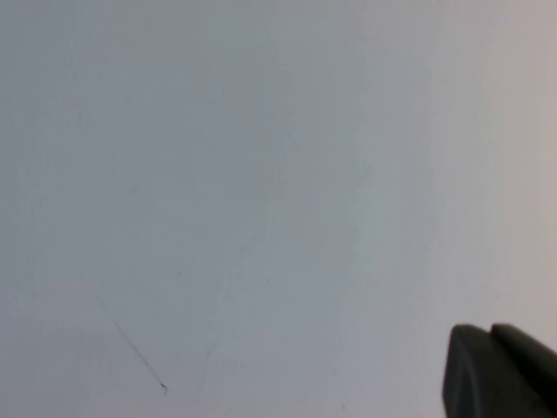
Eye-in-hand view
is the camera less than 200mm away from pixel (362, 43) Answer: No
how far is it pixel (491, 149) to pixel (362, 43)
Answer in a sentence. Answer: The vector from pixel (491, 149) to pixel (362, 43) has a length of 14.2cm.
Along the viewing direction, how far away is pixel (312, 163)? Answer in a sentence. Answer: Pixel (312, 163) lies at roughly 42.9cm from the camera.
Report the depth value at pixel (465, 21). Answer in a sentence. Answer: The z-distance from the camera to pixel (465, 21) is 43.9cm.
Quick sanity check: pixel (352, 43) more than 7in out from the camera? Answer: Yes
